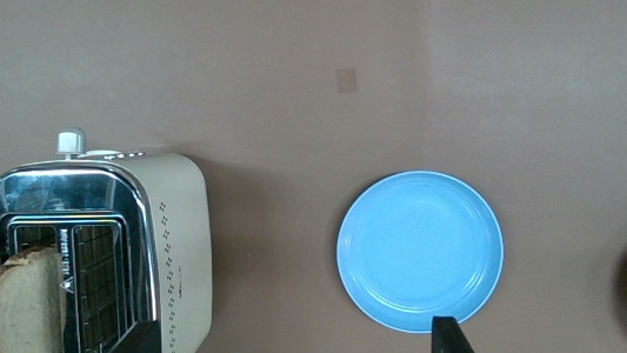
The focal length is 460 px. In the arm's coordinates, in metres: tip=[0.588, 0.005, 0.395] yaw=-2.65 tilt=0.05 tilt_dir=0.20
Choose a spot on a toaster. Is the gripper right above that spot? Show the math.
Toaster: at (125, 217)
Spot straight below the gripper: (337, 180)
Gap right in the image ≈ -0.178 m
Gap up in the image ≈ -0.007 m
Image right, in the arm's axes = (cos(yaw), sin(yaw)) = (cos(-2.65), sin(-2.65)) = (-0.882, -0.472)
Image up, in the arm's axes = (-sin(yaw), cos(yaw)) = (0.472, -0.882)
Move = gap right * image right + gap up * image up = -0.178 * (-0.882, -0.472) + (-0.007) * (0.472, -0.882) = (0.154, 0.090) m
New position = tip + move = (0.588, 0.005) + (0.154, 0.090) = (0.742, 0.095) m
Length of the move = sqrt(0.154^2 + 0.090^2) = 0.178 m
Lined up (within 0.02 m)? 0.178 >= 0.02, so no
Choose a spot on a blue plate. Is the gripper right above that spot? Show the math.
Blue plate: at (420, 238)
Spot straight below the gripper: (337, 180)
Gap right in the image ≈ 0.103 m
Gap up in the image ≈ -0.073 m
Image right, in the arm's axes = (cos(yaw), sin(yaw)) = (cos(-2.65), sin(-2.65)) = (-0.882, -0.472)
Image up, in the arm's axes = (-sin(yaw), cos(yaw)) = (0.472, -0.882)
Move = gap right * image right + gap up * image up = 0.103 * (-0.882, -0.472) + (-0.073) * (0.472, -0.882) = (-0.125, 0.016) m
New position = tip + move = (0.588, 0.005) + (-0.125, 0.016) = (0.463, 0.021) m
Length of the move = sqrt((-0.125)^2 + 0.016^2) = 0.126 m
Lined up (within 0.02 m)? 0.126 >= 0.02, so no
